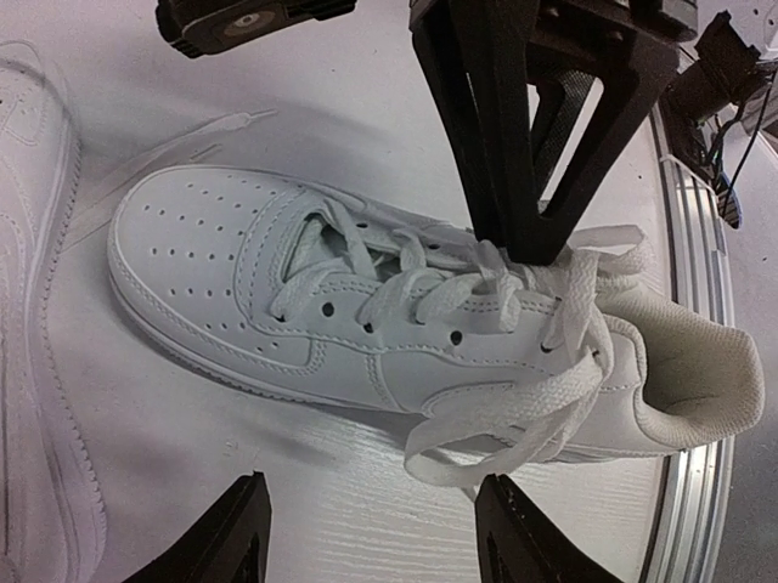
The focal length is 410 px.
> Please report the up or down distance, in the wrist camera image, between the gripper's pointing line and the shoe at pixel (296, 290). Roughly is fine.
0.03 metres up
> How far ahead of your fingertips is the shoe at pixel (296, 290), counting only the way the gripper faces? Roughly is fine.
0.04 metres
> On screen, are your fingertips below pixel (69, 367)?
yes
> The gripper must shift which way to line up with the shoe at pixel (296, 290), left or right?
left
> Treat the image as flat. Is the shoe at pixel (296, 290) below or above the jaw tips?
above
